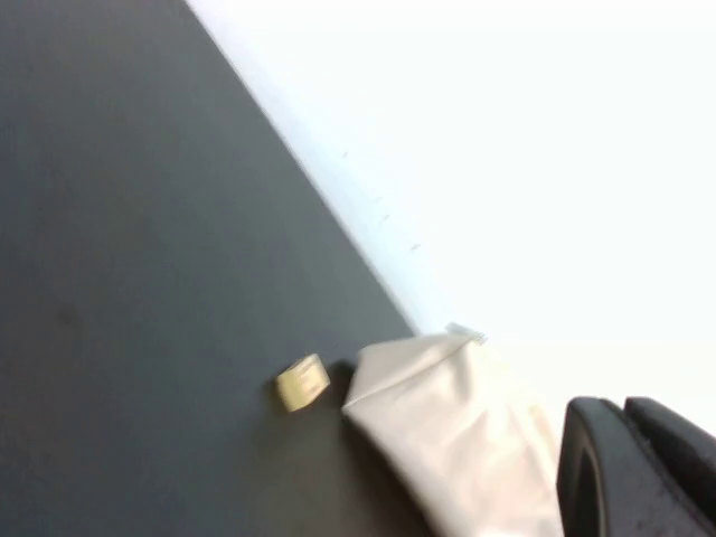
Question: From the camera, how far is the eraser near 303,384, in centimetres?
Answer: It's about 38.3 centimetres away.

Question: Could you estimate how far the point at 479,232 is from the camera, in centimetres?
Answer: Approximately 59.4 centimetres.

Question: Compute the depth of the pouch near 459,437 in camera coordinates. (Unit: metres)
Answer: About 0.473 metres.

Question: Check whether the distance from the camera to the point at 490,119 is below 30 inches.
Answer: yes

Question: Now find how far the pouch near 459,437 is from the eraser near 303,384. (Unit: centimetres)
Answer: Estimated: 14.5 centimetres.

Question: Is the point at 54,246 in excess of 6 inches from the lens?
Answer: yes

